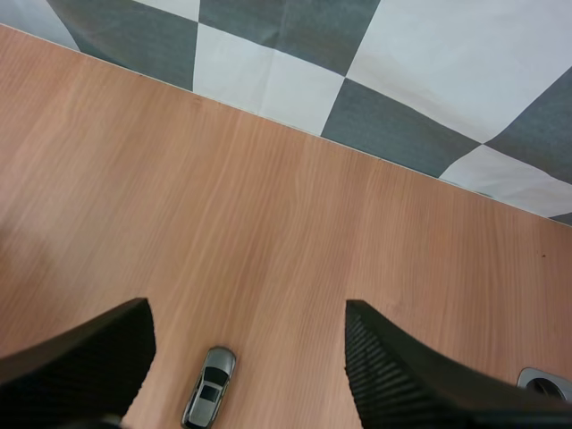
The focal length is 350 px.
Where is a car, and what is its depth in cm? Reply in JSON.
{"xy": [201, 410], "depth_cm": 27.5}
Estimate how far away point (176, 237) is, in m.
0.338
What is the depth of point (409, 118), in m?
0.361
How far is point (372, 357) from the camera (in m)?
0.089
